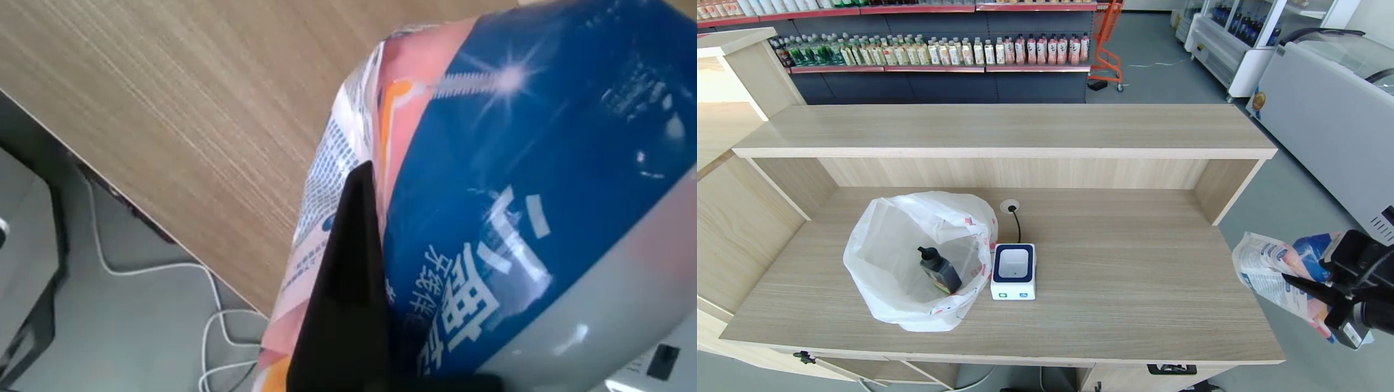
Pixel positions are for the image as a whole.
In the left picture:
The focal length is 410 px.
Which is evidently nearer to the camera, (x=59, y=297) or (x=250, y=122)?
(x=250, y=122)

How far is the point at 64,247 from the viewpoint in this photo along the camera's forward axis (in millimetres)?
914

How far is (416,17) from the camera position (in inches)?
17.44

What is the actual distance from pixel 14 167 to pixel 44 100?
751 millimetres

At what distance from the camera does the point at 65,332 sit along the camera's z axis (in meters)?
0.905

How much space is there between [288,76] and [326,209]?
0.917 ft

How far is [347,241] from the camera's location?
0.284 ft

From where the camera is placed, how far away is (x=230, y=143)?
35.3 centimetres

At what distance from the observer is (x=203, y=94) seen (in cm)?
34.5

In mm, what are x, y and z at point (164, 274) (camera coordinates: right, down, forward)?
(-452, 195, 1005)

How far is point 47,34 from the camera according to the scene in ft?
0.983

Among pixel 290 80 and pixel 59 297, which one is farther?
pixel 59 297

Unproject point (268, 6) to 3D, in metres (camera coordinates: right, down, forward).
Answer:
(-0.072, -0.171, 0.374)

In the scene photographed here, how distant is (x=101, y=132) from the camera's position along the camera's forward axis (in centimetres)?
31.2

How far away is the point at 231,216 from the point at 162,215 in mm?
54

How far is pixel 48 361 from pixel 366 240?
1.090 m

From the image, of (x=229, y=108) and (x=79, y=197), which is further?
(x=79, y=197)
